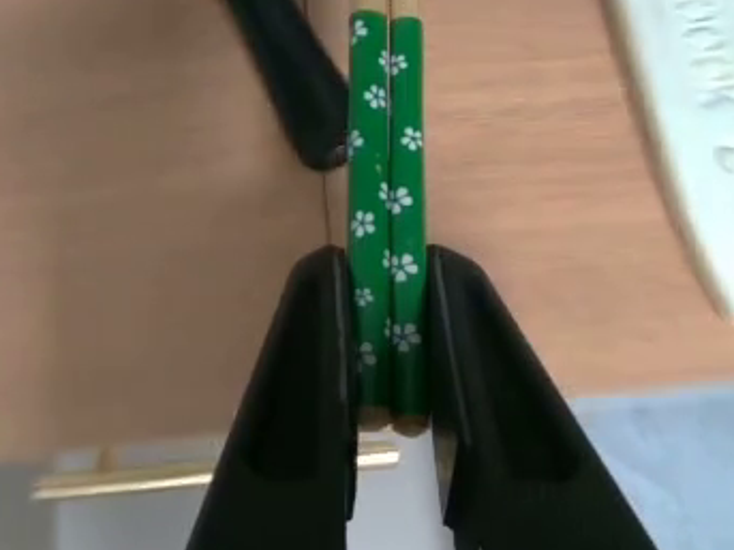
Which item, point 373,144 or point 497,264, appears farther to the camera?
point 497,264

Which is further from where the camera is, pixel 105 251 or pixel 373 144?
pixel 105 251

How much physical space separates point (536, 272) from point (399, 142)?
8.5cm

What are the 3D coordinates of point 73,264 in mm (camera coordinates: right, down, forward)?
(-84, -3, 198)

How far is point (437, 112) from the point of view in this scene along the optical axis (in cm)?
22.5

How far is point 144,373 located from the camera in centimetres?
19.1

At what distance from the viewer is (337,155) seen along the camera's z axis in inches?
8.27

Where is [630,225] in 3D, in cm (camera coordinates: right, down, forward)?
(8.0, -1.5, 21.9)

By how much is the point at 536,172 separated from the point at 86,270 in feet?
0.454

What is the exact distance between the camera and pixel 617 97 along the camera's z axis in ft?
0.765

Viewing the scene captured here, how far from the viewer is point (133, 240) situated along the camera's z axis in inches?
7.95

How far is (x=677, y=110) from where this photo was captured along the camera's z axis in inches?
8.87

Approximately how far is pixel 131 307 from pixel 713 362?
168 mm

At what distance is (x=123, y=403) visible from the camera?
18.8 centimetres

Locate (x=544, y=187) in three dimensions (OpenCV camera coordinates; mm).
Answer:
(55, -27, 221)

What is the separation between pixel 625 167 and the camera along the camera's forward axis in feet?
0.738

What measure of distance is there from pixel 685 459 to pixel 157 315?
965mm

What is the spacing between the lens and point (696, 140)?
223 millimetres

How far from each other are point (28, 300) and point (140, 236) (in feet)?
0.117
